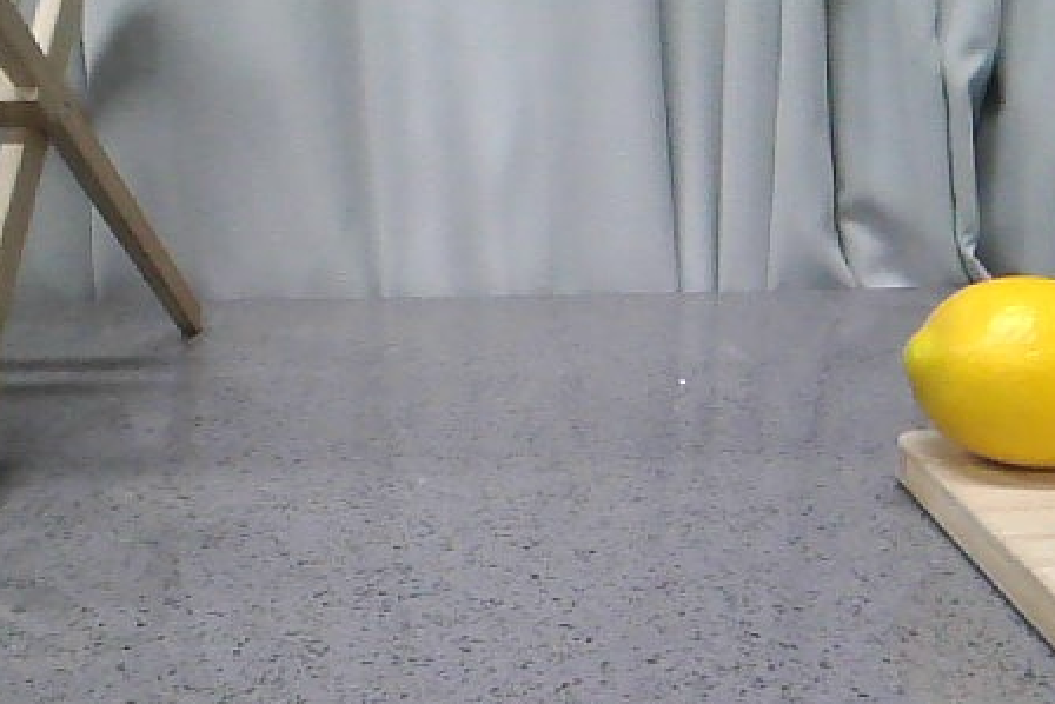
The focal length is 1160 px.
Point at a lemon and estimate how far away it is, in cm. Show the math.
Position in the image: (1032, 370)
Opposite edges: (1036, 279), (1036, 465)
Apparent size = 465 - 279 = 186 px
Physical size ≈ 6.1 cm
Depth = focal length × physical size / apparent size = 1160 × 6.1 / 186 = 38.0 cm
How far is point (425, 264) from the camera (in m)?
0.76
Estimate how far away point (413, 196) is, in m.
0.74
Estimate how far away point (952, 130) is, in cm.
70.8
